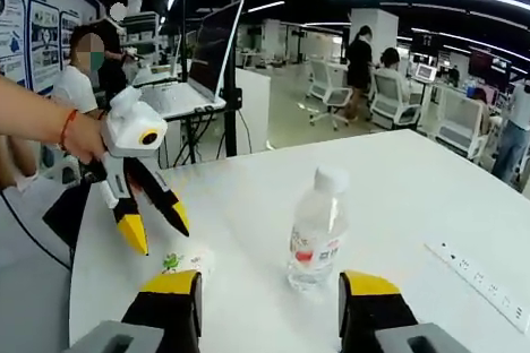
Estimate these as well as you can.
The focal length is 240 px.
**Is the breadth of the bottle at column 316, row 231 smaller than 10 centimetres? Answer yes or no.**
Yes.

